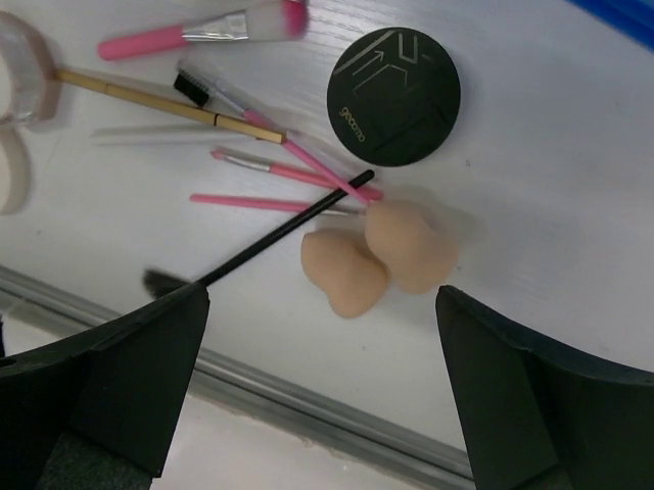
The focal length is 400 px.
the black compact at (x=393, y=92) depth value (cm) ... 18.5
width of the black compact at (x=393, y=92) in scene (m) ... 0.062
